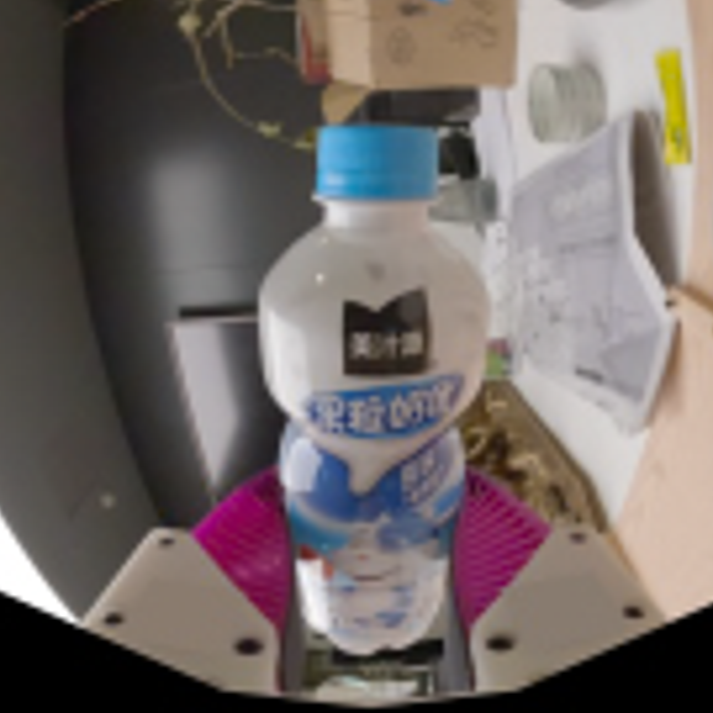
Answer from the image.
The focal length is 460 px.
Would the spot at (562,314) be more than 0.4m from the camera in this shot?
yes

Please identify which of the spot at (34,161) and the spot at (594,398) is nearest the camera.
Going with the spot at (594,398).

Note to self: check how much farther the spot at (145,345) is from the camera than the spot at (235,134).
By about 0.5m.

